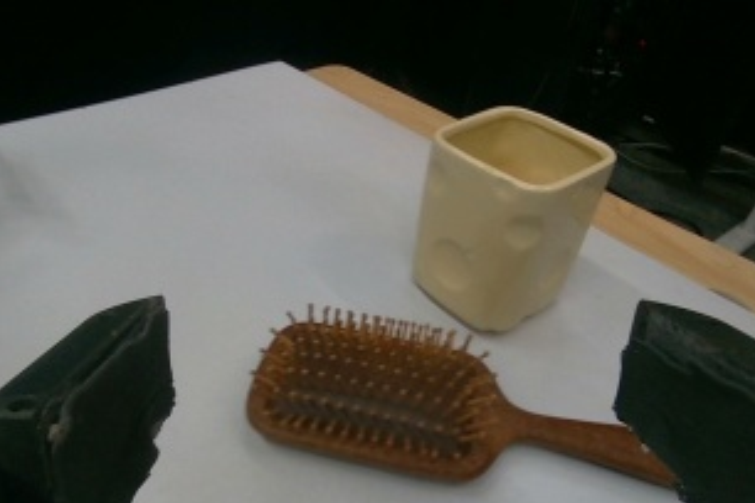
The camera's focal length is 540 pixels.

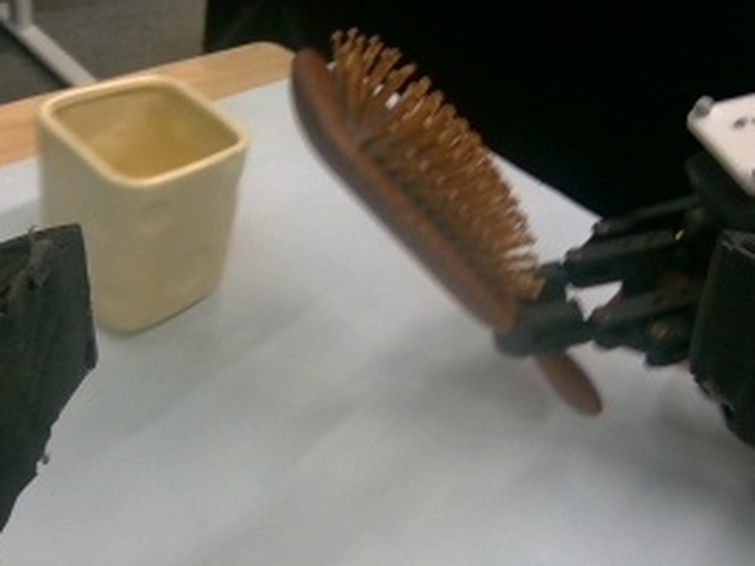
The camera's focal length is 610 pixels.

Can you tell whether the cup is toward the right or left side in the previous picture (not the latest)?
Right
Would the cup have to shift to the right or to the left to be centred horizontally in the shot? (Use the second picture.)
Right
